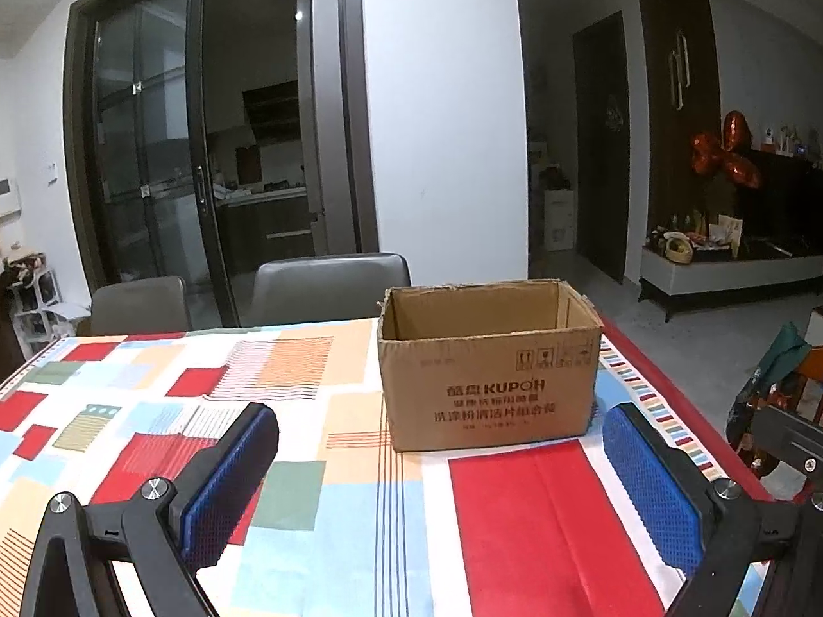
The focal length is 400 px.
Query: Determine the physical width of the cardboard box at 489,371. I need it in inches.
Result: 8.8 in
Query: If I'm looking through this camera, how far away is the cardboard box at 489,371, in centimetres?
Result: 38.9 cm
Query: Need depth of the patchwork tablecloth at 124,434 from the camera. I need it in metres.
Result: 0.429 m
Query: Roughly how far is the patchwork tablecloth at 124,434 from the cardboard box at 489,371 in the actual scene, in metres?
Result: 0.551 m
